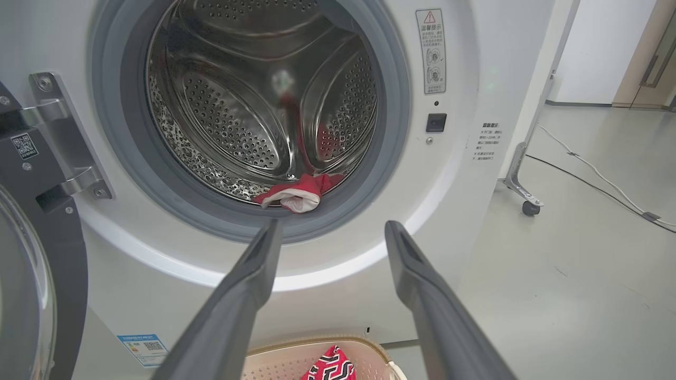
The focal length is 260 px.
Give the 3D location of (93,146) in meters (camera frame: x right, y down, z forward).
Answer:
(-0.273, -0.063, 0.276)

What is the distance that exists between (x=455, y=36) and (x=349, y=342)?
0.435 meters

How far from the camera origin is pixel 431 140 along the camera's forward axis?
307 millimetres

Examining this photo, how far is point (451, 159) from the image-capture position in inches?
12.24

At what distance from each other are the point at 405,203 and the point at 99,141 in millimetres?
370

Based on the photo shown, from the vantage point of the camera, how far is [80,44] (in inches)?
8.79

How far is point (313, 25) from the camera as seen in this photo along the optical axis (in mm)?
297

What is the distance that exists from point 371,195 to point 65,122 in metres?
0.348

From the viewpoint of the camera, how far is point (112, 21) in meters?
0.221

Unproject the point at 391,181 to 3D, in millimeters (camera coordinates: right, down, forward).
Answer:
(69, -28, 337)

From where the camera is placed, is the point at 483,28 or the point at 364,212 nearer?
the point at 483,28

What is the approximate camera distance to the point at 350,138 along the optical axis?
0.345 meters

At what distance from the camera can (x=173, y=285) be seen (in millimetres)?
385

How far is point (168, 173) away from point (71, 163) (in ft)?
0.312

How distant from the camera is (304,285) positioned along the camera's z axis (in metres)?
0.401

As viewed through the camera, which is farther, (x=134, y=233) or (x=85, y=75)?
(x=134, y=233)

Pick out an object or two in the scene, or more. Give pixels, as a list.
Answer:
- cable [598,173]
- red garment [299,191]
